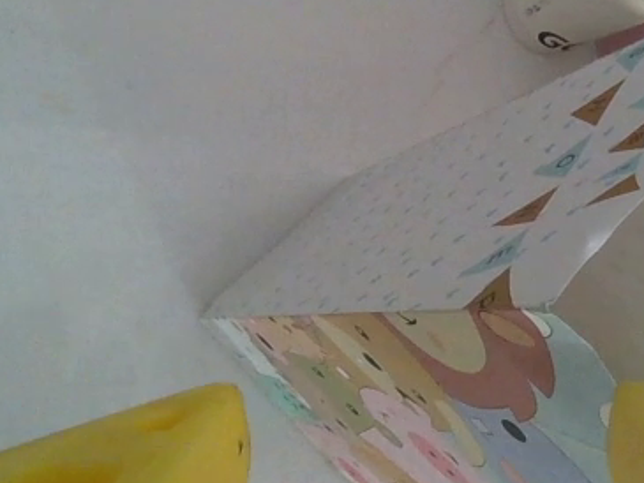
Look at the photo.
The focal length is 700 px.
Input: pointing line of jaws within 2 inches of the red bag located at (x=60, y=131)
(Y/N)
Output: No red bag in view.
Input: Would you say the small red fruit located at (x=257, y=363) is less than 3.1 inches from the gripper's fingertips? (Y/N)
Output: Not visible.
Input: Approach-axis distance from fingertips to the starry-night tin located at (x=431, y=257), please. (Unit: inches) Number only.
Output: No starry-night tin in view.
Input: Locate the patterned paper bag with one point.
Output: (x=443, y=364)
